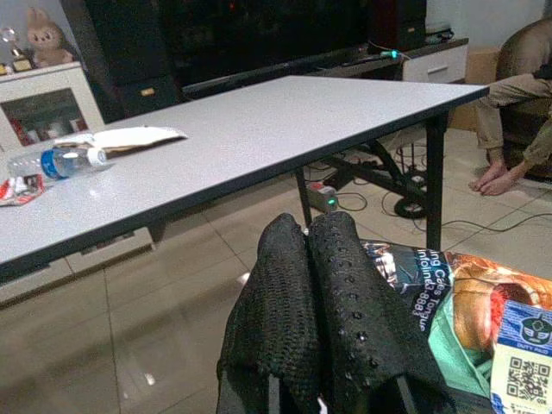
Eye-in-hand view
Q: please estimate depth for the packet located at (466, 310)
(A) 0.099 metres
(B) 0.030 metres
(C) 0.054 metres
(D) 0.016 metres
A: A
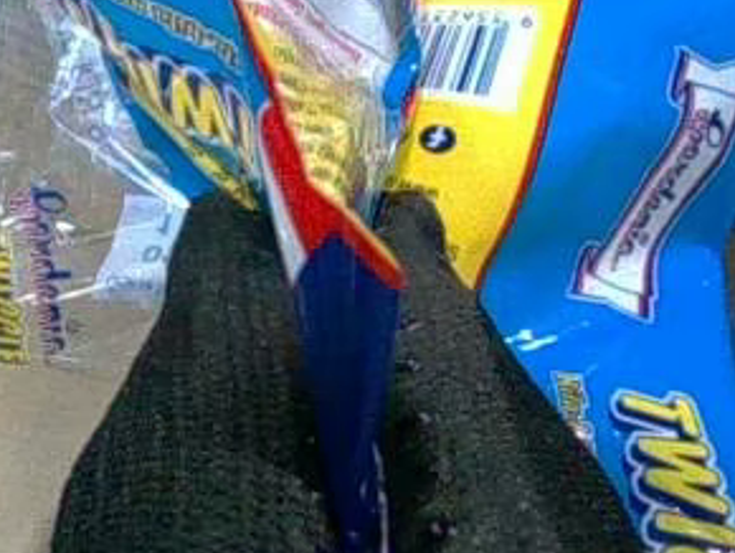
Q: please estimate depth for the blue packet located at (487, 92)
(A) 0.055 metres
(B) 0.120 metres
A: B
